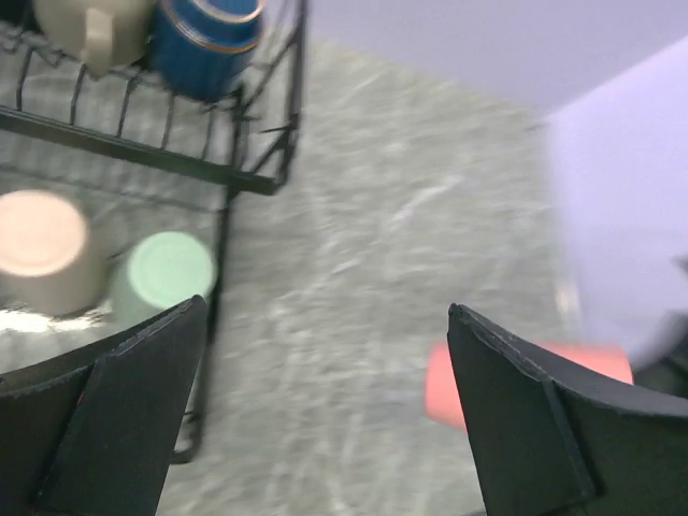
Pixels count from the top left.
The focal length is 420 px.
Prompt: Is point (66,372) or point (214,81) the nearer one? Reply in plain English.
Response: Point (66,372), it seems.

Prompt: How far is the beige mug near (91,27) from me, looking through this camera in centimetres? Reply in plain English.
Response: 23.5 centimetres, roughly.

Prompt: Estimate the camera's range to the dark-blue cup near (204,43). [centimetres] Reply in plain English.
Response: I'd say 25.0 centimetres.

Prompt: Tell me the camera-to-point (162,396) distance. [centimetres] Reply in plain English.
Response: Close to 11.5 centimetres.

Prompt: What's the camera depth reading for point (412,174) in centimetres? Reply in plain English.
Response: Estimated at 67.0 centimetres.

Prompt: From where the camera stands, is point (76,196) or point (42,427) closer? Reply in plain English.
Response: Point (42,427) is nearer the lens.

